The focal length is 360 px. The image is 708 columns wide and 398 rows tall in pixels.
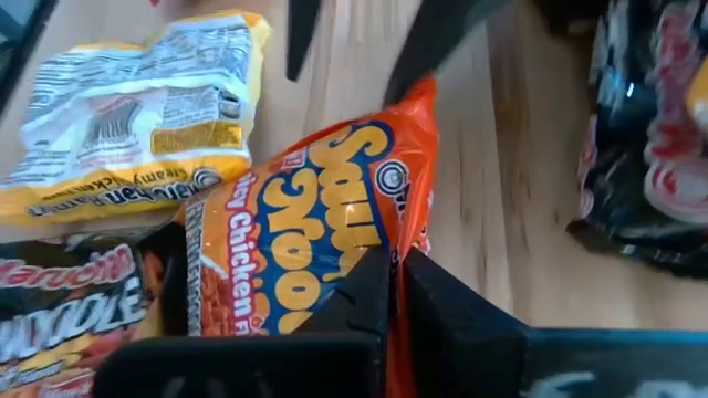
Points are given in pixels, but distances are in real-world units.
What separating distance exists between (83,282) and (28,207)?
4.8 centimetres

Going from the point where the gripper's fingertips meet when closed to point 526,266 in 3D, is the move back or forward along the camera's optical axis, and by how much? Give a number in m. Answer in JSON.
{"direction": "forward", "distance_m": 0.040}

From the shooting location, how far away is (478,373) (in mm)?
48

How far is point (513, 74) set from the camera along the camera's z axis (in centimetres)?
18.3

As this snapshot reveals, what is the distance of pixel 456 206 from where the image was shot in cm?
16.4

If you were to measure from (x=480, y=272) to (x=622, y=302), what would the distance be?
0.176 ft

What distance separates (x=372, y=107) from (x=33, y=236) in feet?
0.66

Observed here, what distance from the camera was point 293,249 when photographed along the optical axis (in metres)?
0.12

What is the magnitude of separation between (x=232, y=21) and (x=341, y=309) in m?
0.19

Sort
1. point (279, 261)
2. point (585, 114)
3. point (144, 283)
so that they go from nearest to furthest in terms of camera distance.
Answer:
point (279, 261) → point (144, 283) → point (585, 114)

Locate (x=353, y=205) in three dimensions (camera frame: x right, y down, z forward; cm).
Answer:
(-0.2, 0.1, 11.2)

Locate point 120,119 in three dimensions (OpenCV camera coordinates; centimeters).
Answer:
(-11.2, -3.8, 16.6)

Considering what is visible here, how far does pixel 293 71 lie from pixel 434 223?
0.292 feet

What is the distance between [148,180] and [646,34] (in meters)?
0.21

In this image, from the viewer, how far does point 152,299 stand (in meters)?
0.14

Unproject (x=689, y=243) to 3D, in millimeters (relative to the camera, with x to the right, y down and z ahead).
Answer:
(107, 14, 115)

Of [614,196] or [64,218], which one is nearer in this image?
[614,196]

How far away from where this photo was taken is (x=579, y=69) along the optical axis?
0.582ft

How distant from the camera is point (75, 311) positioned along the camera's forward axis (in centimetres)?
14.3

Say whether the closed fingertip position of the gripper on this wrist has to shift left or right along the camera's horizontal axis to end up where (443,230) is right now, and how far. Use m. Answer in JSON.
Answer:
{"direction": "right", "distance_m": 0.027}

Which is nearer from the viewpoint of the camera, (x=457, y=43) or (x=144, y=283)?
(x=457, y=43)

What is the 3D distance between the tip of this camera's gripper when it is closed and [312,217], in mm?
30

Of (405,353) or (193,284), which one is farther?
(193,284)

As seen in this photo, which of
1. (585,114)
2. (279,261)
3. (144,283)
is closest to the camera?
(279,261)

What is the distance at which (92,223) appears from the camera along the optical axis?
195mm

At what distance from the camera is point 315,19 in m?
0.11

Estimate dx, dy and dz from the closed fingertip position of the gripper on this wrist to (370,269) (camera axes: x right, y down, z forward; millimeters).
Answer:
(-8, -2, -23)
